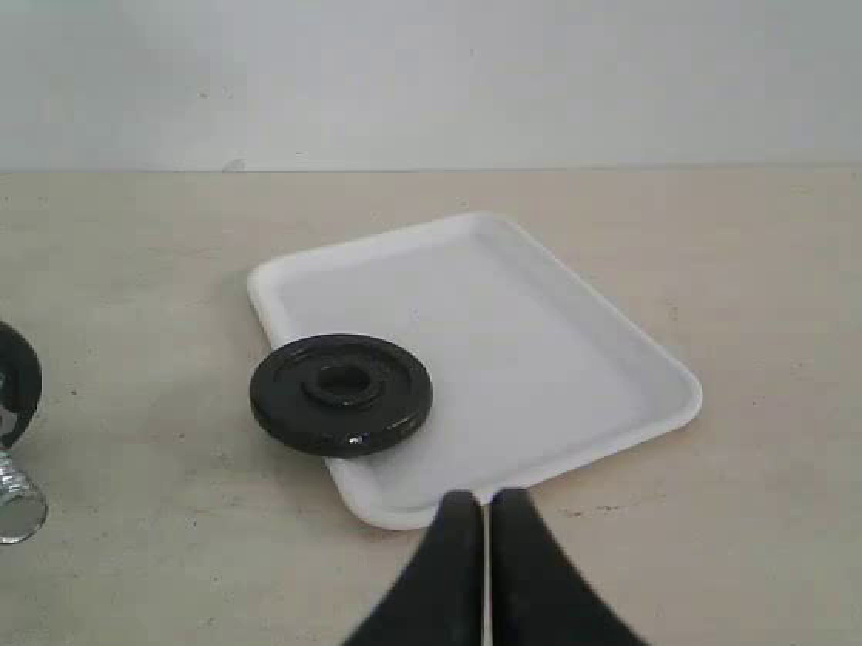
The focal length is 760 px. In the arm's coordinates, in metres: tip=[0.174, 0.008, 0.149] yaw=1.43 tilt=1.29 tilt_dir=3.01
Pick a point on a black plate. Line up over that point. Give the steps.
Black plate: at (373, 413)
Going straight down, the gripper lands: below the picture
Gap right in the picture ≈ -0.056 m
Gap up in the picture ≈ 0.203 m
Picture right, in the arm's axes = (cos(yaw), sin(yaw)) = (cos(1.43), sin(1.43)) = (0.140, 0.990)
Picture up, in the arm's axes = (-sin(yaw), cos(yaw)) = (-0.990, 0.140)
Move = gap right · picture right + gap up · picture up = -0.056 · (0.140, 0.990) + 0.203 · (-0.990, 0.140) = (-0.209, -0.027) m
New position = tip + move = (0.174, 0.008) + (-0.209, -0.027) = (-0.035, -0.019) m
Distance to move = √((-0.209)² + (-0.027)²) = 0.211 m
Lined up before moving (within 0.02 m)? 0.211 ≥ 0.02, so no
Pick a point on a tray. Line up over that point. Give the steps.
Tray: at (525, 330)
Going straight down, the gripper lands: below the picture
Gap right in the picture ≈ 0.025 m
Gap up in the picture ≈ 0.303 m
Picture right, in the arm's axes = (cos(yaw), sin(yaw)) = (cos(1.43), sin(1.43)) = (0.140, 0.990)
Picture up, in the arm's axes = (-sin(yaw), cos(yaw)) = (-0.990, 0.140)
Move = gap right · picture right + gap up · picture up = 0.025 · (0.140, 0.990) + 0.303 · (-0.990, 0.140) = (-0.296, 0.067) m
New position = tip + move = (0.174, 0.008) + (-0.296, 0.067) = (-0.122, 0.075) m
Distance to move = √((-0.296)² + 0.067²) = 0.303 m
Lined up before moving (within 0.02 m)? 0.303 ≥ 0.02, so no
